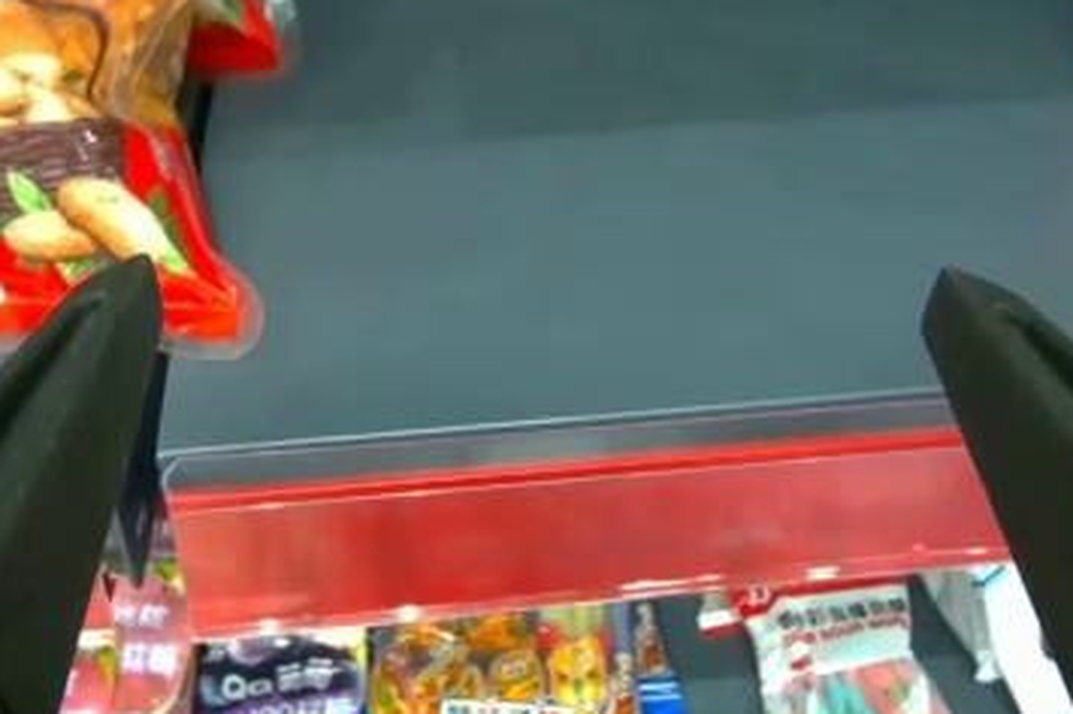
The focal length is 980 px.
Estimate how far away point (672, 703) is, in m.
0.55
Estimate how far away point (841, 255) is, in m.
0.28
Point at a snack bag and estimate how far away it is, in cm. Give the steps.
Position in the image: (500, 688)
Opposite edges: (374, 688), (637, 694)
Apparent span = √((637 − 374)² + (694 − 688)²) = 263 px
Actual span ≈ 14.6 cm
Depth = focal length × actual span ÷ apparent span = 980 × 14.6 ÷ 263 = 54.4 cm
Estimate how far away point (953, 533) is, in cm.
24.4
